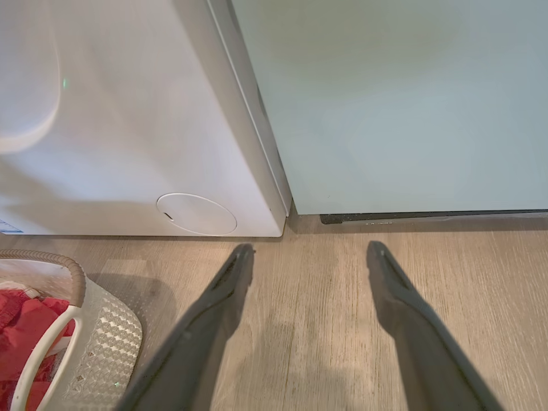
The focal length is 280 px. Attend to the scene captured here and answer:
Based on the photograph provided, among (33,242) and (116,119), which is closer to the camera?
(116,119)

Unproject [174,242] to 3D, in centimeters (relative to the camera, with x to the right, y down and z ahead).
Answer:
(-17.4, 6.7, 51.6)

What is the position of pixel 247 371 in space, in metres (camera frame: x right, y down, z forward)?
(-0.033, 0.210, 0.356)

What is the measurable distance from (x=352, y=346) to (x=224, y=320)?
1.040ft

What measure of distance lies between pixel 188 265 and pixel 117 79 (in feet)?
1.027

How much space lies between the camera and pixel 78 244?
578mm

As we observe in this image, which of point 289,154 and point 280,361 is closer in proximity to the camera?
point 289,154

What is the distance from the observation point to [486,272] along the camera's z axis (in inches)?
13.61

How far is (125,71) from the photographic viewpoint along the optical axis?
0.236 metres

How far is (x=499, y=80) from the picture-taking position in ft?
0.616

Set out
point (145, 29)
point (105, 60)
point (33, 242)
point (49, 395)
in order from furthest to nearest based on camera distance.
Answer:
1. point (33, 242)
2. point (49, 395)
3. point (105, 60)
4. point (145, 29)

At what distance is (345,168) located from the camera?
290 millimetres

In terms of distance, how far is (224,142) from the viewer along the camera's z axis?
0.283 metres

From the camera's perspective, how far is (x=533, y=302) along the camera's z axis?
0.309m

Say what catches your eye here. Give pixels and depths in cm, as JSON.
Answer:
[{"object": "pale teal cabinet", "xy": [427, 103], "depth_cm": 21.4}, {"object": "washing machine", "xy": [114, 143], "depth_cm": 31.1}]

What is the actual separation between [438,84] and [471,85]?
0.025m

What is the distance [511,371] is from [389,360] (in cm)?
13.4

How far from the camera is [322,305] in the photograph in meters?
0.379
